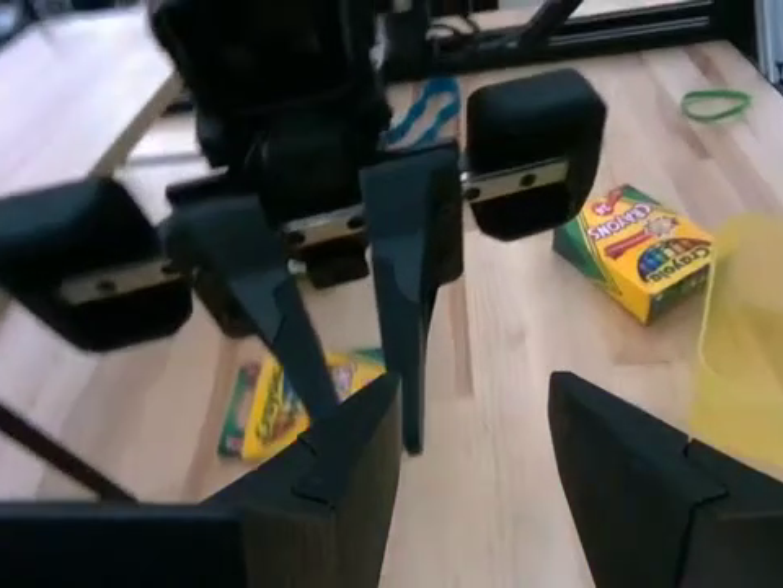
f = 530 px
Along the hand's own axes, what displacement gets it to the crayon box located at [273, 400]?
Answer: Left: 4.4 inches, then down: 4.7 inches, then forward: 7.7 inches.
